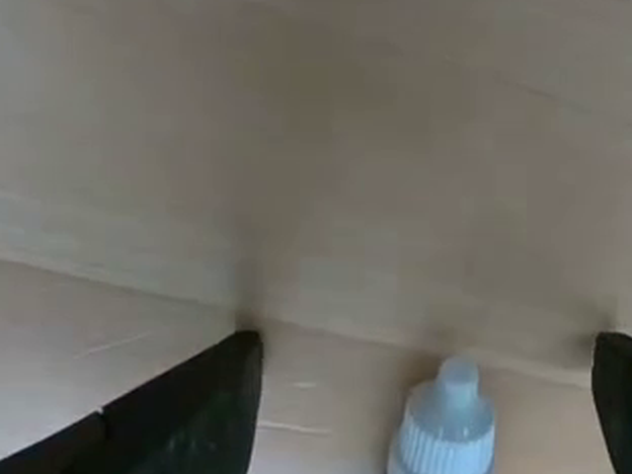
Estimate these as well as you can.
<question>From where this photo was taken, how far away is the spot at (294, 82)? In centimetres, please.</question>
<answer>8.7 centimetres</answer>
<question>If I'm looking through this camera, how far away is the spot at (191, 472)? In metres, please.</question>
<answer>0.075 metres</answer>
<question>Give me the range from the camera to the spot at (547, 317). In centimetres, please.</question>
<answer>10.3 centimetres</answer>
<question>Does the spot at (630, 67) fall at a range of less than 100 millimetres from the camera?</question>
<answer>yes</answer>
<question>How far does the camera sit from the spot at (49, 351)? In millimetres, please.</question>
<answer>114 millimetres</answer>
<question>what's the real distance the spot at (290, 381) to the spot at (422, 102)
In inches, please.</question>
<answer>2.1 inches</answer>
